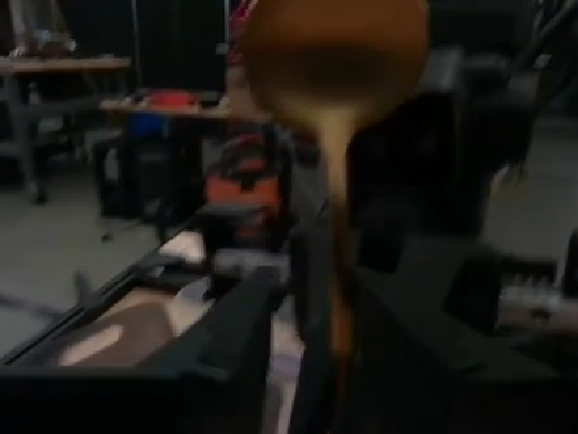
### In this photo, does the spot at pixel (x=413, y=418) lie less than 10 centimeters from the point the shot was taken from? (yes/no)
yes

